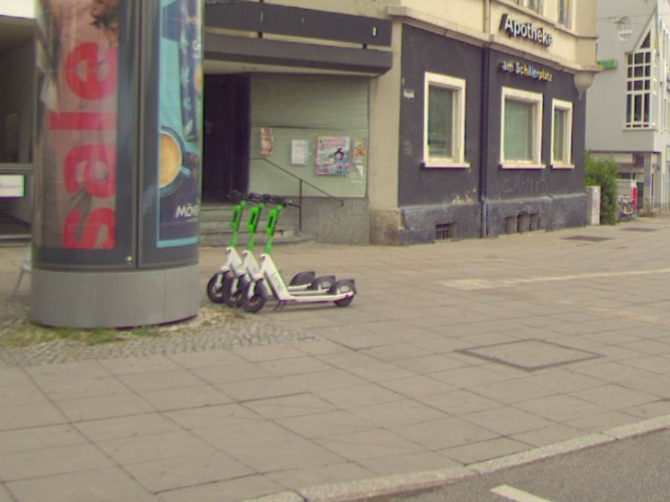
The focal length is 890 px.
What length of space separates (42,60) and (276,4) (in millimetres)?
6895

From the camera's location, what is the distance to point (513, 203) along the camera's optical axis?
2060cm

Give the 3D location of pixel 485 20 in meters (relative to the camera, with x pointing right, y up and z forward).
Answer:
(3.31, 4.88, 19.11)

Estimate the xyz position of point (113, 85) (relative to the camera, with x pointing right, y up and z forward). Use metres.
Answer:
(-1.85, 1.38, 7.97)

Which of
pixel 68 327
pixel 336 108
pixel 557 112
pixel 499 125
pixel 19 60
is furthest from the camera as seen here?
pixel 557 112

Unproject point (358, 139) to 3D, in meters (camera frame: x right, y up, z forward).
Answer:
(0.46, 1.93, 16.18)

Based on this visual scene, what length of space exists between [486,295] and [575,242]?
8.87 metres

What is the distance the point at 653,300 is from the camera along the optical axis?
999cm

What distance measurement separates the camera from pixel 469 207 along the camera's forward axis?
744 inches

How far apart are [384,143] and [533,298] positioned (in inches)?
267

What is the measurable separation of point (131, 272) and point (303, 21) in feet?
25.6

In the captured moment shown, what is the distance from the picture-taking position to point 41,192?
8.29m

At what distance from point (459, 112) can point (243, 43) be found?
232 inches

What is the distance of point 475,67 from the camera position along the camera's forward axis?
62.0 ft

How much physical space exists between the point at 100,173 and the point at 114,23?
124 cm

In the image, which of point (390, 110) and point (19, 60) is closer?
point (19, 60)

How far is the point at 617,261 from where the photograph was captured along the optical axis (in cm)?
1463

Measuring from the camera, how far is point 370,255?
14477mm

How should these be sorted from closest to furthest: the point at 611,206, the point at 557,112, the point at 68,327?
1. the point at 68,327
2. the point at 557,112
3. the point at 611,206

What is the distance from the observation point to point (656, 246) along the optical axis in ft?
58.9

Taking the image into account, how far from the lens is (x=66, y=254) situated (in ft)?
26.5

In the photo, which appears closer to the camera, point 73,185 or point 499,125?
point 73,185

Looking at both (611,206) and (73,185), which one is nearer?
(73,185)
